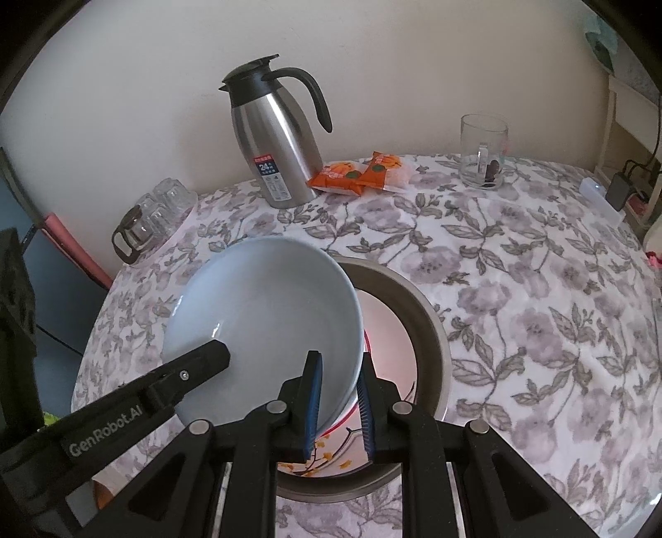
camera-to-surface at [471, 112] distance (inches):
14.5
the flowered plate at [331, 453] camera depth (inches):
7.1
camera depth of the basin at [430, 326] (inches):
8.0
